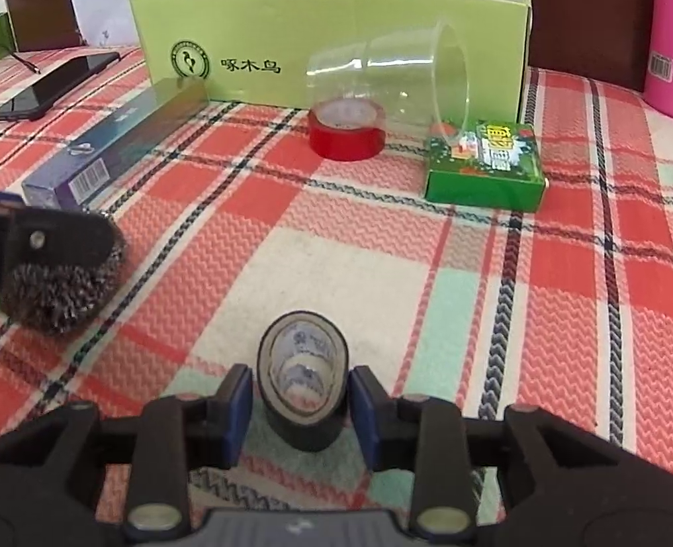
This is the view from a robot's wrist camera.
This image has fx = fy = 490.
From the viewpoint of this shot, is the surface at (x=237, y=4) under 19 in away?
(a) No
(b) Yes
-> b
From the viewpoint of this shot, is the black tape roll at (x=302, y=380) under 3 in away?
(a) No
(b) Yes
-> a
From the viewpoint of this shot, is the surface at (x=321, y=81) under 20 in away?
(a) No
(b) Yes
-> b
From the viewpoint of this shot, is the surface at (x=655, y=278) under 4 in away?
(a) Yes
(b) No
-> b
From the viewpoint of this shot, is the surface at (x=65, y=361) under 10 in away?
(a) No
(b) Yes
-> b
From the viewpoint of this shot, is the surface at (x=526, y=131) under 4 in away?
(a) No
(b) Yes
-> a
